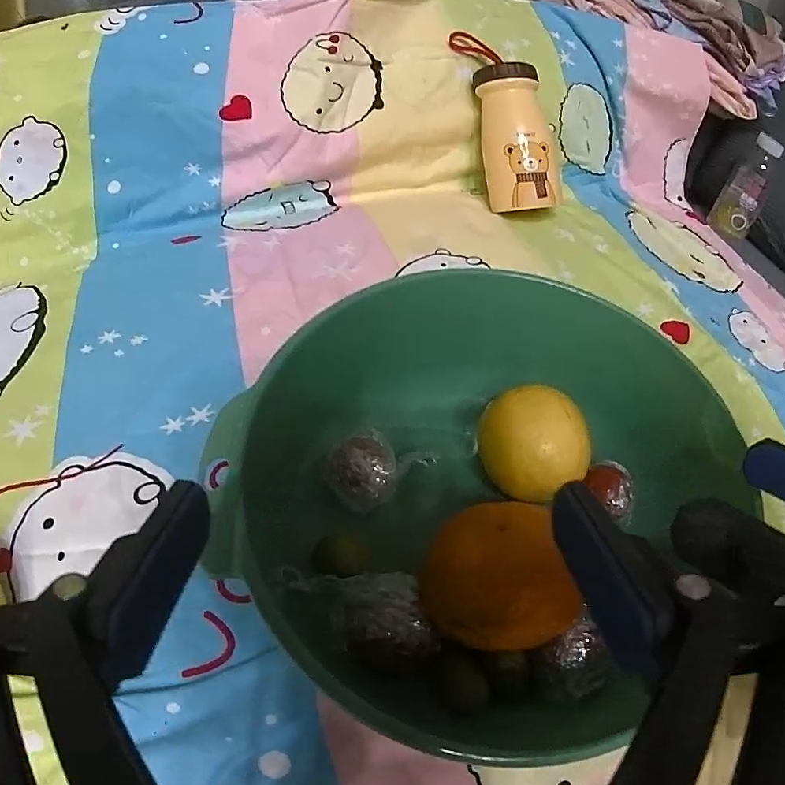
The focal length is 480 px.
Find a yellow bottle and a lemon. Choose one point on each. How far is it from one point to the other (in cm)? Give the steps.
Yellow bottle: at (518, 149), depth ≈ 38.3 cm
Lemon: at (531, 433), depth ≈ 20.4 cm
Difference in the image plane ≈ 22.1 cm
Depth difference = 38.3 - 20.4 = 17.9 cm
Straight-line distance = √(difference in the image plane² + depth difference²) = √(22.1² + 17.9²) = 28.4 cm
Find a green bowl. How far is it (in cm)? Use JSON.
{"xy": [408, 359], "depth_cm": 23.3}
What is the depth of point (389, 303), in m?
0.213
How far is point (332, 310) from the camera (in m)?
0.197
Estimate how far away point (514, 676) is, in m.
0.157
